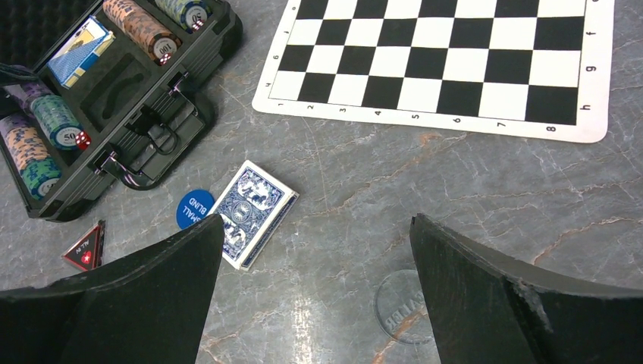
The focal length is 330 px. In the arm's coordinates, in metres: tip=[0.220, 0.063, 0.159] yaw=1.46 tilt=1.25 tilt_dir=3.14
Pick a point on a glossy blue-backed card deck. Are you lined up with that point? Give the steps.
Glossy blue-backed card deck: pixel (255, 202)
Going straight down, the gripper lands at: (373, 258)
Gap right in the image ≈ -0.108 m
Gap up in the image ≈ 0.054 m
Image right, in the arm's axes = (cos(yaw), sin(yaw)) = (cos(1.46), sin(1.46)) = (0.111, 0.994)
Image up, in the arm's axes = (-sin(yaw), cos(yaw)) = (-0.994, 0.111)
Move = gap right × image right + gap up × image up = -0.108 × (0.111, 0.994) + 0.054 × (-0.994, 0.111) = (-0.066, -0.101) m
Goal = tip + move = (0.220, 0.063) + (-0.066, -0.101) = (0.154, -0.038) m
Distance to move = √((-0.066)² + (-0.101)²) = 0.121 m
Lined up (within 0.02 m)? 0.121 ≥ 0.02, so no
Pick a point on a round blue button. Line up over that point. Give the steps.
Round blue button: pixel (197, 202)
Going straight down, the gripper lands at: (373, 258)
Gap right in the image ≈ -0.189 m
Gap up in the image ≈ 0.067 m
Image right, in the arm's axes = (cos(yaw), sin(yaw)) = (cos(1.46), sin(1.46)) = (0.111, 0.994)
Image up, in the arm's axes = (-sin(yaw), cos(yaw)) = (-0.994, 0.111)
Move = gap right × image right + gap up × image up = -0.189 × (0.111, 0.994) + 0.067 × (-0.994, 0.111) = (-0.088, -0.180) m
Goal = tip + move = (0.220, 0.063) + (-0.088, -0.180) = (0.132, -0.117) m
Distance to move = √((-0.088)² + (-0.180)²) = 0.200 m
Lined up before moving (within 0.02 m)? 0.200 ≥ 0.02, so no
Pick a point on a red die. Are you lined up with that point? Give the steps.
Red die: pixel (83, 140)
Going straight down, the gripper lands at: (373, 258)
Gap right in the image ≈ -0.328 m
Gap up in the image ≈ 0.144 m
Image right, in the arm's axes = (cos(yaw), sin(yaw)) = (cos(1.46), sin(1.46)) = (0.111, 0.994)
Image up, in the arm's axes = (-sin(yaw), cos(yaw)) = (-0.994, 0.111)
Move = gap right × image right + gap up × image up = -0.328 × (0.111, 0.994) + 0.144 × (-0.994, 0.111) = (-0.180, -0.310) m
Goal = tip + move = (0.220, 0.063) + (-0.180, -0.310) = (0.040, -0.247) m
Distance to move = √((-0.180)² + (-0.310)²) = 0.358 m
Lined up (within 0.02 m)? 0.358 ≥ 0.02, so no
